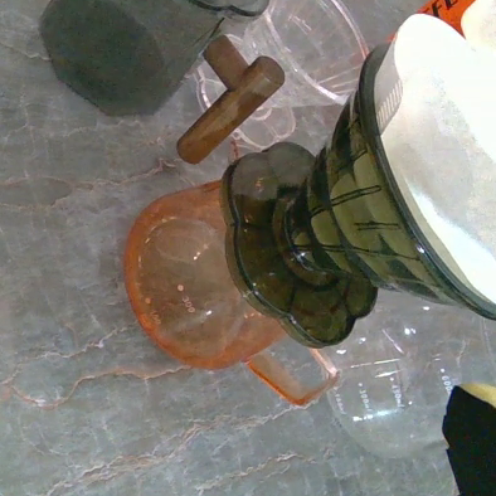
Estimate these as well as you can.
**Question:** Claim one: the white filter at (x=482, y=178) sits left of the dark dripper at (x=350, y=241). Claim two: the white filter at (x=482, y=178) sits right of the dark dripper at (x=350, y=241). Which claim is false, the first claim or the second claim?
**Answer:** The first claim

**Question:** With the origin at the dark dripper at (x=350, y=241) and x increasing to the right in the image, is the white filter at (x=482, y=178)'s x coordinate negative or positive?
**Answer:** Positive

**Question:** If the items were numbered upward starting from the bottom of the picture, which of the orange jug at (x=181, y=291) or the white filter at (x=482, y=178) gets the smaller number?
**Answer:** The orange jug

**Question:** If both were the same real size, which would look smaller in the photo: the orange jug at (x=181, y=291) or the dark dripper at (x=350, y=241)?
**Answer:** The orange jug

